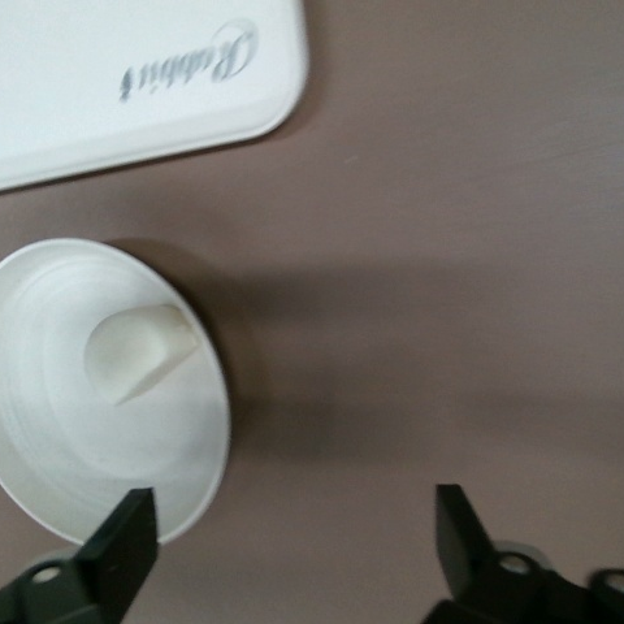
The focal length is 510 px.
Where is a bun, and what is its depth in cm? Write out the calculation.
Position in the image: (138, 349)
Edges: (92, 381), (180, 311)
Span in the image = √((180 - 92)² + (381 - 311)²) = 112 px
Actual span ≈ 6.7 cm
Depth = focal length · actual span / span in the image = 510 · 6.7 / 112 = 30.5 cm
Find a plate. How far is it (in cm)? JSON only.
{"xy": [39, 416], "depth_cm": 33.6}
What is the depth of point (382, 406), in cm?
28.1
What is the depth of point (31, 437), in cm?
33.5
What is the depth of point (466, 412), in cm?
26.9
